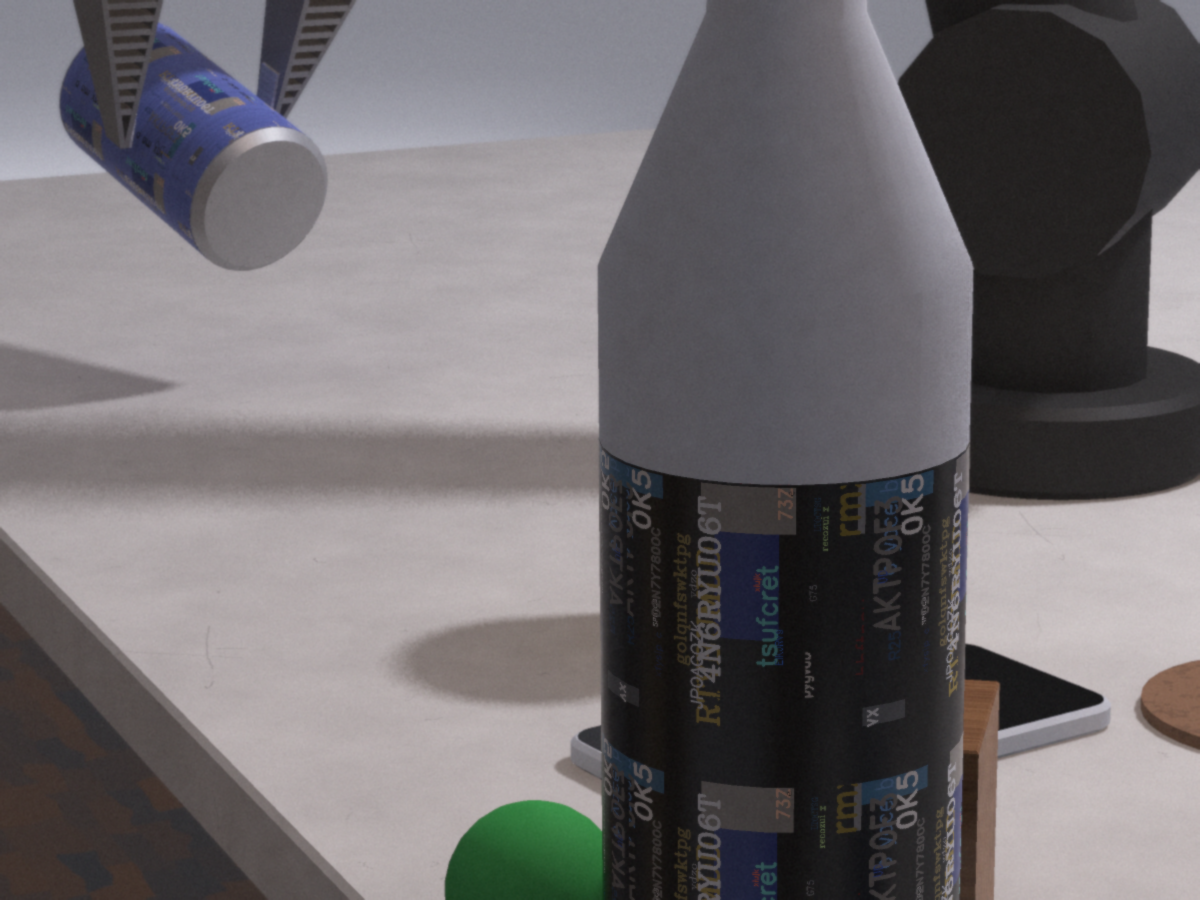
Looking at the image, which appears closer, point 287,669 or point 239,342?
point 287,669

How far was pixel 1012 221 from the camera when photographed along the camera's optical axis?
1123 millimetres

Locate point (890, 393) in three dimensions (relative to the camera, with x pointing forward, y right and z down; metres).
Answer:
(0.597, 0.056, -0.011)

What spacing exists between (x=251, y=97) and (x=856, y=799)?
0.737m

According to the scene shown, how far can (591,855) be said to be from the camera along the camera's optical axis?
71.9cm

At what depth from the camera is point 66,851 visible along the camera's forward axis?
3.212 m

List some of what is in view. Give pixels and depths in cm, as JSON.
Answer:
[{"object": "can", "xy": [205, 156], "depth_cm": 125.9}]

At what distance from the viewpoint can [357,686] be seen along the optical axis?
942mm

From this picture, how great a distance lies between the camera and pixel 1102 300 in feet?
3.758

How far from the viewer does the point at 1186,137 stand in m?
1.149

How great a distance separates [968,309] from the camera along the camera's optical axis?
61.5 cm

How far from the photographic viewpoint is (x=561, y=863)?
0.714m

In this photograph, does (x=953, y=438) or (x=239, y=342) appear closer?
(x=953, y=438)

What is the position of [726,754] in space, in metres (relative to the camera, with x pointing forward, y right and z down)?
(0.613, 0.025, 0.061)

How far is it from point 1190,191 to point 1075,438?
67.6 centimetres

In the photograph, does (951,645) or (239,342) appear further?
(239,342)

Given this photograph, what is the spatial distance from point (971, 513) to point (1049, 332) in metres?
0.078

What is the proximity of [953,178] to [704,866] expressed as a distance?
550 mm
